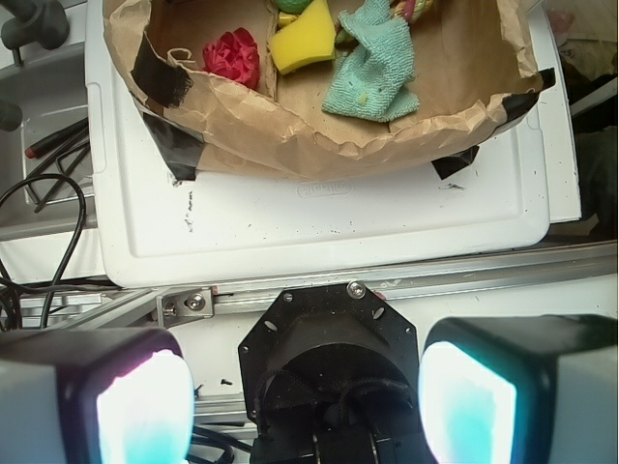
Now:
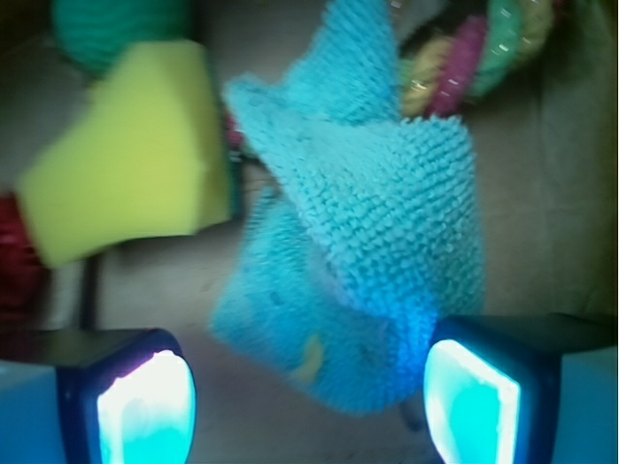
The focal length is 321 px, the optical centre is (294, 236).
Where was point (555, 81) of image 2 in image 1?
[445, 21]
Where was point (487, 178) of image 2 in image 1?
[419, 56]
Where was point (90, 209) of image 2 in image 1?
[296, 50]
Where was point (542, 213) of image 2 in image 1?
[439, 69]
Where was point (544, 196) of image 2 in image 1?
[440, 63]
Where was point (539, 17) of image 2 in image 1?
out of view
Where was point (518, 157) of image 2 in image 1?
[431, 49]
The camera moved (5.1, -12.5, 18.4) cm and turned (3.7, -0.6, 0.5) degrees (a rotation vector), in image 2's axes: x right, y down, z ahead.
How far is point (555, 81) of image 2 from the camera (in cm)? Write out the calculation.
Same point in image 1: (445, 21)
Lens distortion: too large to triangulate
Depth by eye ≈ 9.3 cm
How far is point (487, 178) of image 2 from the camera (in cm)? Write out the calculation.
Same point in image 1: (419, 56)
Lens distortion: too large to triangulate
Depth by eye ≈ 10.0 cm
